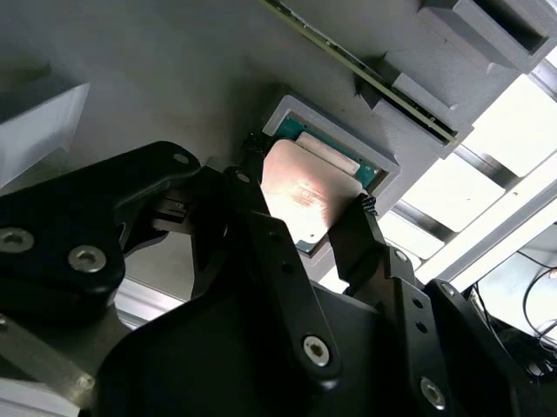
Q1. How far from the camera would you say the spot at pixel (x=513, y=13) is?
A1. approx. 0.103 metres

Q2. depth of the spot at pixel (x=157, y=47)
A2. approx. 0.129 metres

Q3. In this picture, how far from the camera is the spot at pixel (x=372, y=88)?
A3. approx. 0.124 metres

Q4. camera to the spot at pixel (x=170, y=97) distance pls
A4. approx. 0.139 metres

Q5. the depth at the spot at pixel (x=167, y=107)?
A5. approx. 0.141 metres

